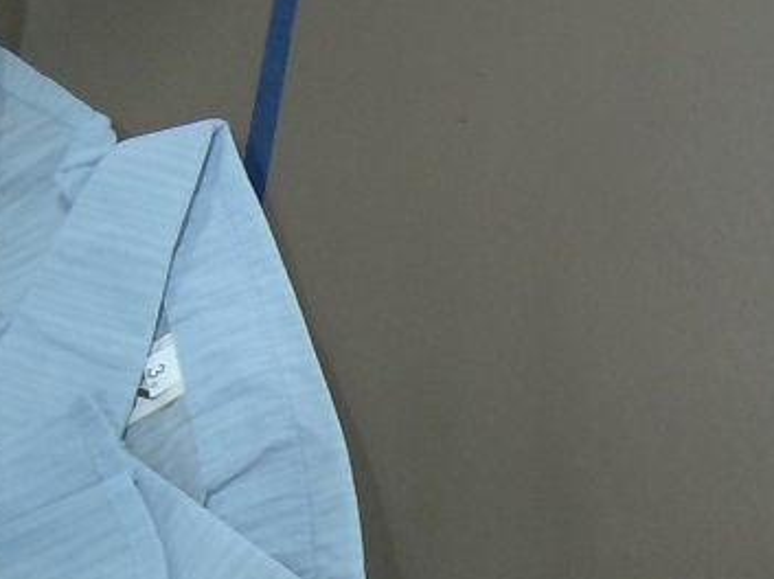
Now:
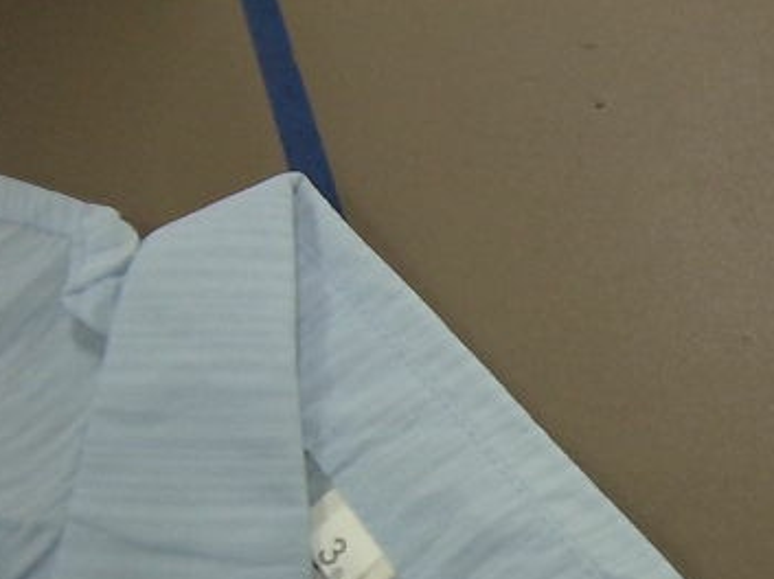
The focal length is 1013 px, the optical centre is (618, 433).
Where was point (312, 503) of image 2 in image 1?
[155, 339]
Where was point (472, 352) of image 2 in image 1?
[283, 265]
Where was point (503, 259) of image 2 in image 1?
[326, 208]
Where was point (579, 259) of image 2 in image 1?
[373, 219]
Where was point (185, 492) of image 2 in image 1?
[86, 314]
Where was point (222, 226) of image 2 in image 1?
[165, 145]
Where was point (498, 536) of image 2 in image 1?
[248, 385]
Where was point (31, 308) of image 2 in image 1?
[39, 174]
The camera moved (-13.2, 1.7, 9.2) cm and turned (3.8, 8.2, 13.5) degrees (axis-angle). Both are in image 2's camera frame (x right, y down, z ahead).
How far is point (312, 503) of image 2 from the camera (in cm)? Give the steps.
Same point in image 1: (155, 339)
Lens distortion: small
Corrected for the turn = (155, 339) rotated by (-3.8, -8.2, -13.5) degrees = (-35, 539)
Shift in x = -35 - 312 = -347 px
Pixels from centre = -35 - 618 = -653 px
Depth = (focal length * move right - pixels from centre * move ahead) / shift = (1013 * (-13.2) - (-653) * 9.2) / (-347) = (-13371.6 - (-6007.6)) / (-347) = -7364 / (-347) = 21.2 cm
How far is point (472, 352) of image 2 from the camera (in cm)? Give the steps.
Same point in image 1: (283, 265)
Lens distortion: small
Corrected for the turn = (283, 265) rotated by (-3.8, -8.2, -13.5) degrees = (92, 429)
Shift in x = 92 - 472 = -380 px
Pixels from centre = 92 - 618 = -526 px
Depth = (focal length * move right - pixels from centre * move ahead) / shift = (1013 * (-13.2) - (-526) * 9.2) / (-380) = (-13371.6 - (-4839.2)) / (-380) = -8532.4 / (-380) = 22.5 cm
